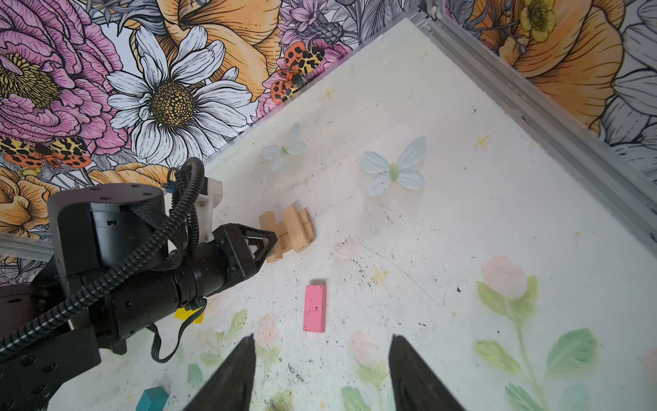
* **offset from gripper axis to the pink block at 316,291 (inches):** 0.2 to the left and 6.2 down
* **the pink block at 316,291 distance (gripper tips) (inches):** 9.9
